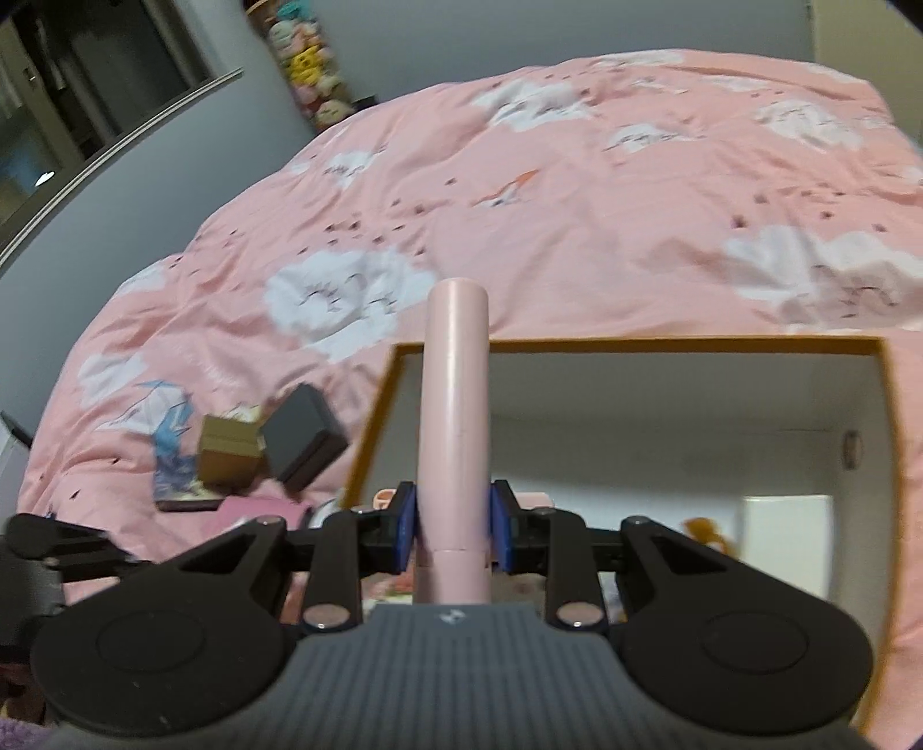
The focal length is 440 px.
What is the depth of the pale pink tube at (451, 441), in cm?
15.1
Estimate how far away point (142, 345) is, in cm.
50.3
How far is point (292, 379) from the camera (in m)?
0.446
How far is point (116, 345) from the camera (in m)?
0.495
